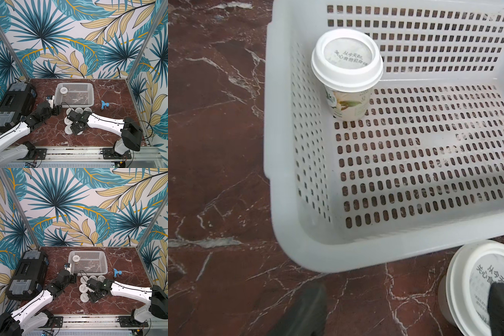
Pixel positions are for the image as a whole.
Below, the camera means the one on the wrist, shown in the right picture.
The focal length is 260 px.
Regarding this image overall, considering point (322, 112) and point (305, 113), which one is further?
point (322, 112)

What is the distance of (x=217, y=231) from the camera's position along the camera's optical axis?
278 millimetres

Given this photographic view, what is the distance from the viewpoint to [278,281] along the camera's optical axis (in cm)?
25.7

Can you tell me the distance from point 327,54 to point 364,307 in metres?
0.226

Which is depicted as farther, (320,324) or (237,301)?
(237,301)

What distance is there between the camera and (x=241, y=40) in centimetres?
38.8

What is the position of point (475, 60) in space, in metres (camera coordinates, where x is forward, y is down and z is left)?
(0.332, -0.148, -0.201)

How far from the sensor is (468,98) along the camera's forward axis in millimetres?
338

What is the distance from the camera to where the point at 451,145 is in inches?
11.96

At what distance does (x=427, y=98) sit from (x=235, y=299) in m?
0.293

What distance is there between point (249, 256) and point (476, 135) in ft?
0.942

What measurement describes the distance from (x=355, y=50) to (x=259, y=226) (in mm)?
190

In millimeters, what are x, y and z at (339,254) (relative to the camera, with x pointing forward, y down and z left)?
(161, 47, -4)

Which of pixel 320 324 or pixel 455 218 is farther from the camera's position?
pixel 455 218

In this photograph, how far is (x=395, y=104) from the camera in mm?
331

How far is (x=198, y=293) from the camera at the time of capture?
257 mm

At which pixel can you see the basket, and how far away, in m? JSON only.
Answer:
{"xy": [430, 232], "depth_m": 0.162}

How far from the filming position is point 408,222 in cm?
26.6
